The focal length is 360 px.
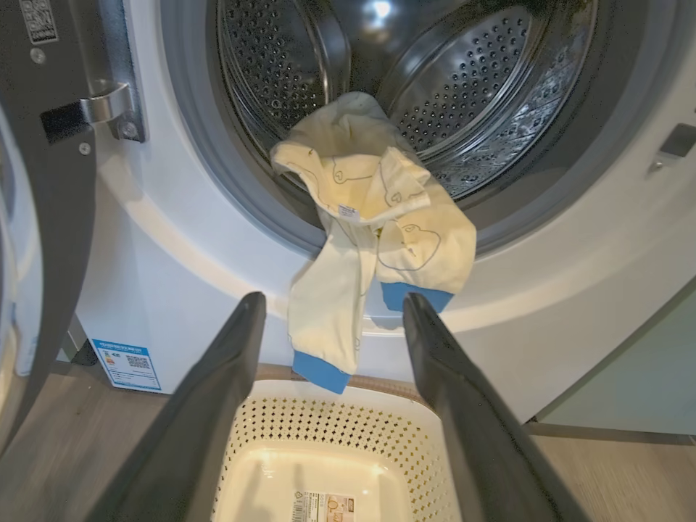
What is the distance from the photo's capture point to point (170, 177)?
0.283 m

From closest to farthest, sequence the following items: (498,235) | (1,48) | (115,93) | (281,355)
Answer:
1. (1,48)
2. (115,93)
3. (498,235)
4. (281,355)

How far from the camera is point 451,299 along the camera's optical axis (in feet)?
1.118

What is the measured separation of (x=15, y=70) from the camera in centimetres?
15.1

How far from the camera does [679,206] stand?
27.5 centimetres

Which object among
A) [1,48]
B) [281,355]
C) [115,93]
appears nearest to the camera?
[1,48]

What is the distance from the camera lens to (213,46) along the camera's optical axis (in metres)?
0.237

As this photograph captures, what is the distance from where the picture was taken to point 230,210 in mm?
304

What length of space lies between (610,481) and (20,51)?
832 millimetres

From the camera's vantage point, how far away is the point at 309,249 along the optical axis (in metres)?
0.331

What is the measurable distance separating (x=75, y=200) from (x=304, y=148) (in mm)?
197

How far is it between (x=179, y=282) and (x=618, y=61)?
0.400 m

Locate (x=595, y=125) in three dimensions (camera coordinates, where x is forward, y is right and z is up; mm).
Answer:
(256, 182, 100)

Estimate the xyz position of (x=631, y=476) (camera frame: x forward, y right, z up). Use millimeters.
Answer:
(567, 462, -352)

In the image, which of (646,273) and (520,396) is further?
(520,396)

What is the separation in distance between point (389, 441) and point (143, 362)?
34.9cm

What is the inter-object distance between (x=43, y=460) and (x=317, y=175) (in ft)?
1.721

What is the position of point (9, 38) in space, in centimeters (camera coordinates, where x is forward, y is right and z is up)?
(14.3, -15.4, 10.1)

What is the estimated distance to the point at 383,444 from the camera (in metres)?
0.502

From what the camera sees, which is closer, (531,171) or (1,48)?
(1,48)

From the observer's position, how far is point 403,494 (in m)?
0.483

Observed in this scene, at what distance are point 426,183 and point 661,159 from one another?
0.577ft

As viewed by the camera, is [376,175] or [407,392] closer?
[376,175]
